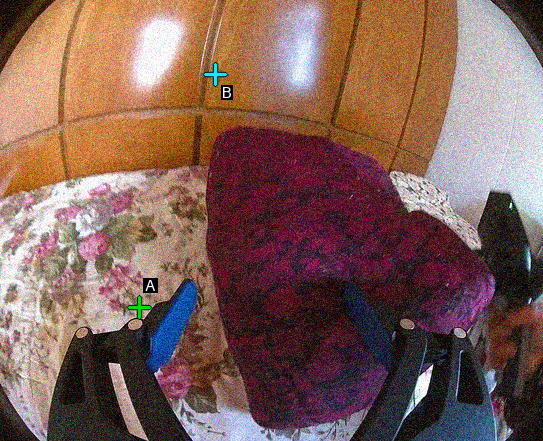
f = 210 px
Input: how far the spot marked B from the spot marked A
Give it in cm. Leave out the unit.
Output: 48.2
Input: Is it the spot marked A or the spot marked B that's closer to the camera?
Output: spot marked A
